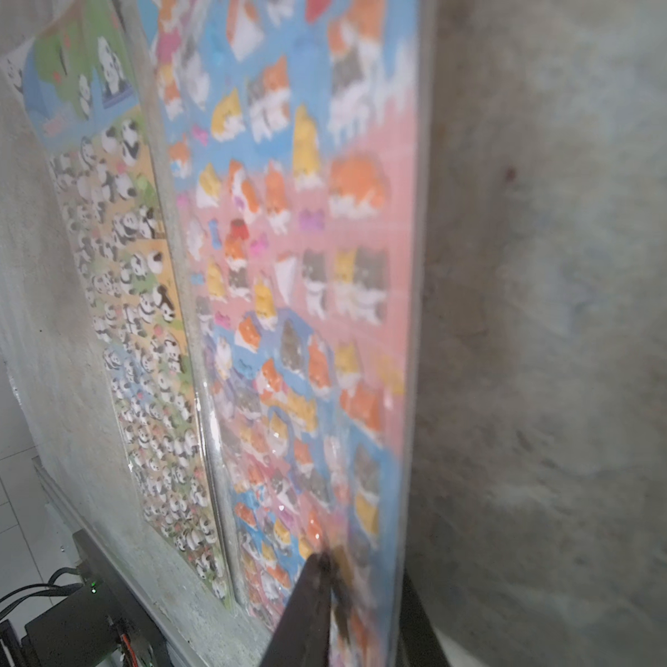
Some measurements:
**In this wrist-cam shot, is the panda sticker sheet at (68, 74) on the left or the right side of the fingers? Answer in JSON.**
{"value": "left"}

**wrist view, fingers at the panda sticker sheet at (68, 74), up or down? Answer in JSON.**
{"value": "up"}

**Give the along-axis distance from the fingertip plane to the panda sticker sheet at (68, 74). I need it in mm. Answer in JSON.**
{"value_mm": 90}

